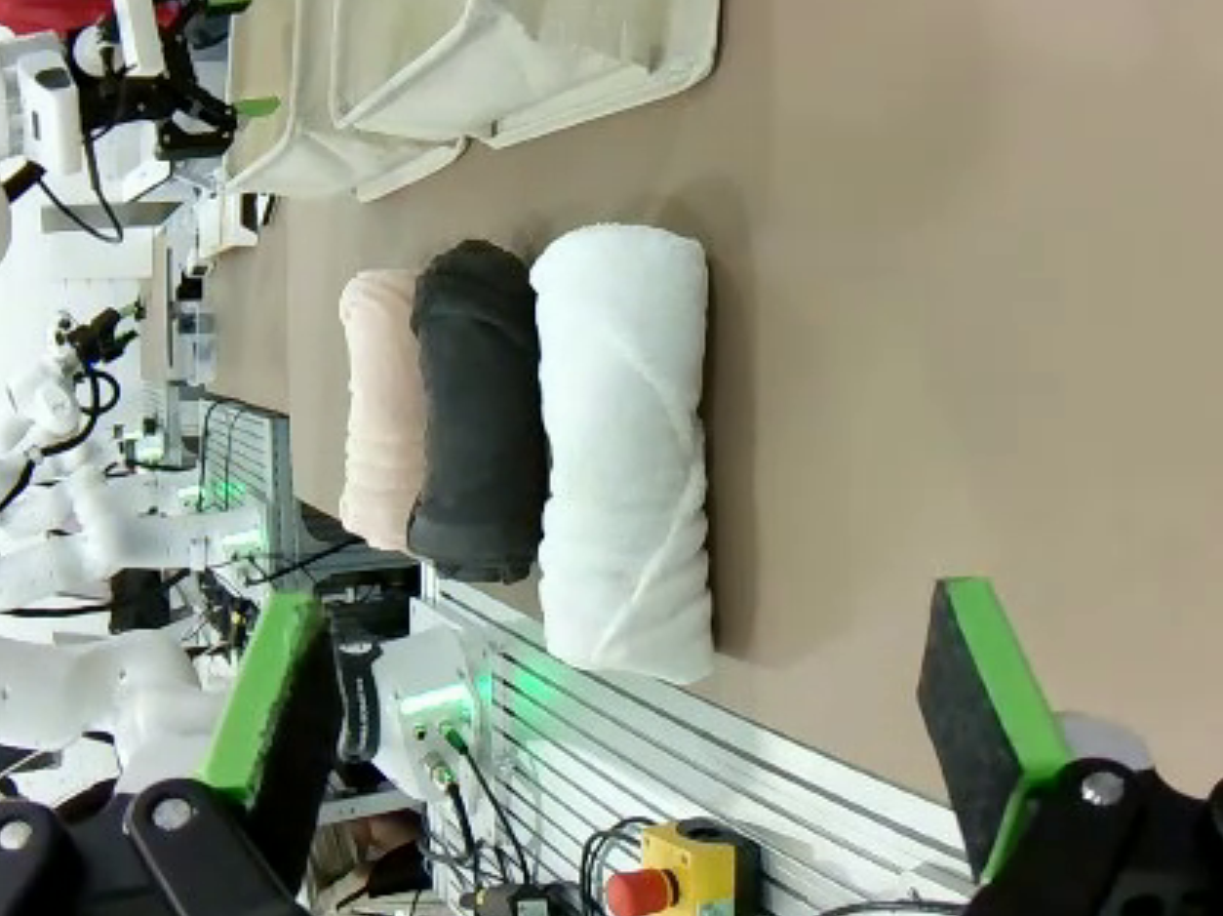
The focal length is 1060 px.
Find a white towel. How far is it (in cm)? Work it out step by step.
Location: (621, 294)
Edges: (619, 226), (626, 671)
Apparent size = sqrt((626 - 619)^2 + (671 - 226)^2) = 445 px
True size ≈ 20.6 cm
Distance = focal length * true size / apparent size = 1060 * 20.6 / 445 = 49.1 cm
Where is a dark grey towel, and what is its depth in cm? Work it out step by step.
Location: (472, 317)
Edges: (475, 580), (483, 244)
Apparent size = sqrt((483 - 475)^2 + (580 - 244)^2) = 336 px
True size ≈ 20.8 cm
Distance = focal length * true size / apparent size = 1060 * 20.8 / 336 = 65.6 cm
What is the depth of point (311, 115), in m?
0.70
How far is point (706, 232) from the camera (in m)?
0.52
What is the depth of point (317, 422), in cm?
114.6
